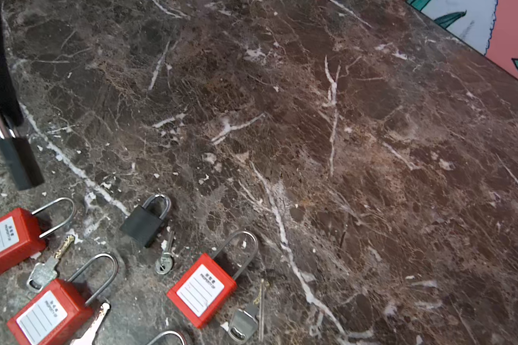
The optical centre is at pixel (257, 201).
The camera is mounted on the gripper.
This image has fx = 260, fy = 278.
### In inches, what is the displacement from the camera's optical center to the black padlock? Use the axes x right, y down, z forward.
(-4.3, 0.4, 9.8)

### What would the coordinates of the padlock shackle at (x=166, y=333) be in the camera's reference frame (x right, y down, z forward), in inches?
(-2.9, 3.6, 8.5)

